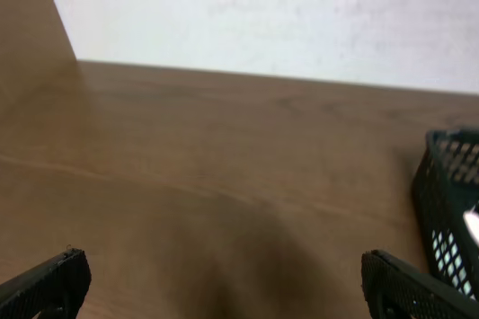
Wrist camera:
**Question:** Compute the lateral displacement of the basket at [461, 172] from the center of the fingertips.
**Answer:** Around 315 millimeters to the right.

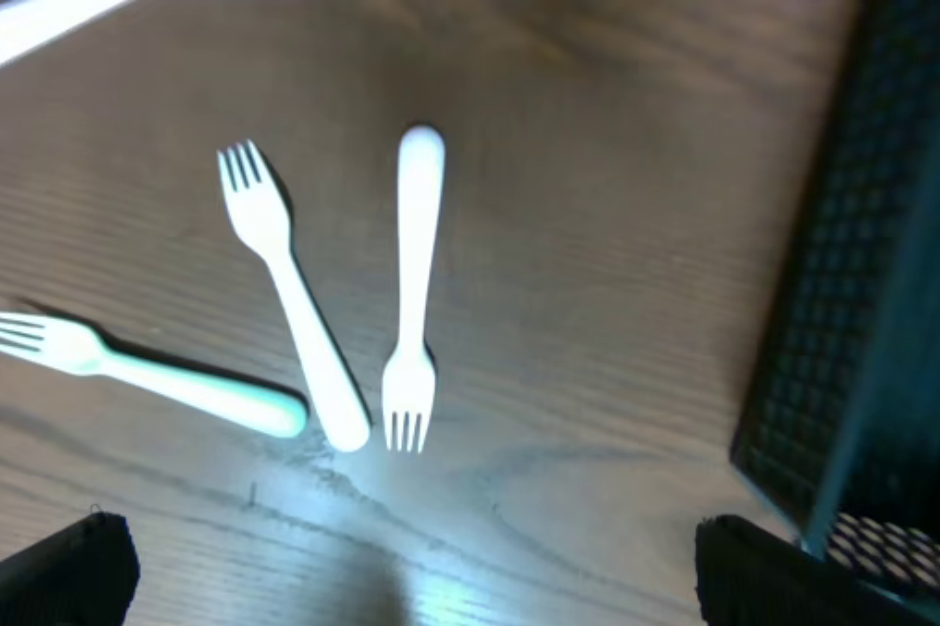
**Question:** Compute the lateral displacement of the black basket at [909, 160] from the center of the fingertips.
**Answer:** Around 188 millimeters to the right.

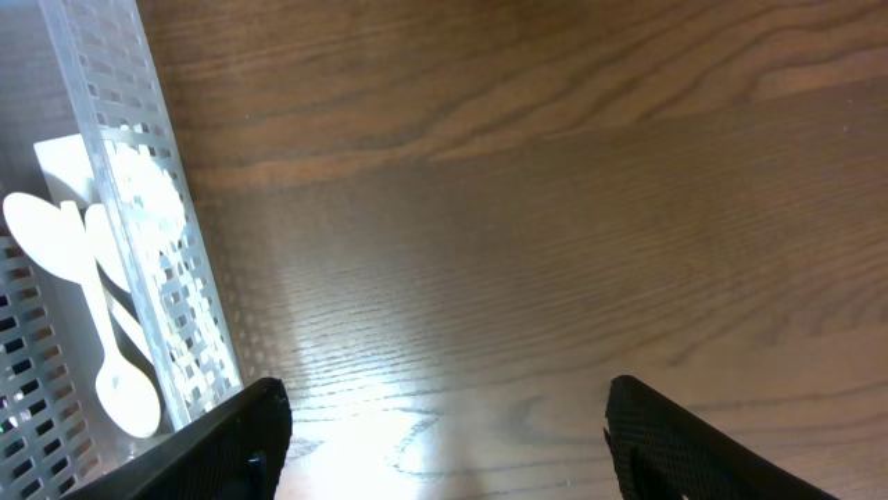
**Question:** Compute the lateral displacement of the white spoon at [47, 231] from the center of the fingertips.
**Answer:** Around 242 millimeters to the left.

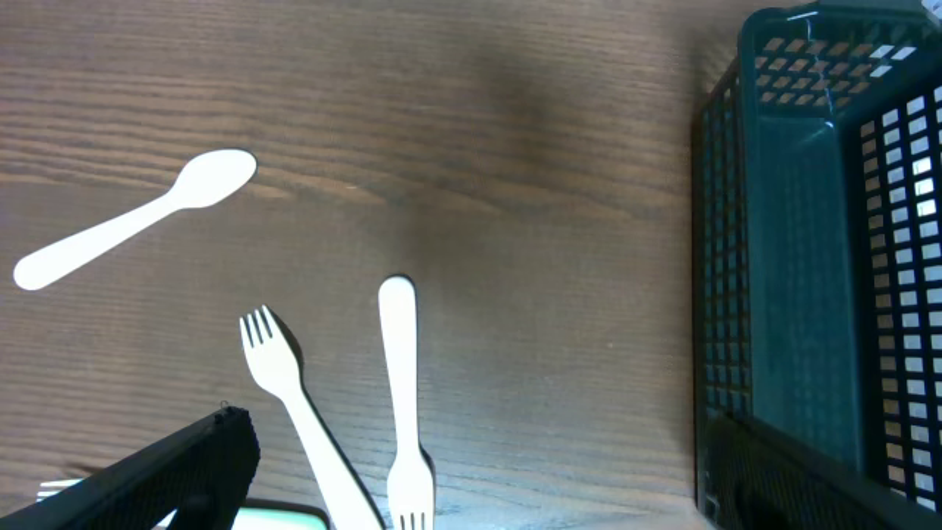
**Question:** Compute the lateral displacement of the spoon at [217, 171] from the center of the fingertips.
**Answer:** Around 167 millimeters to the left.

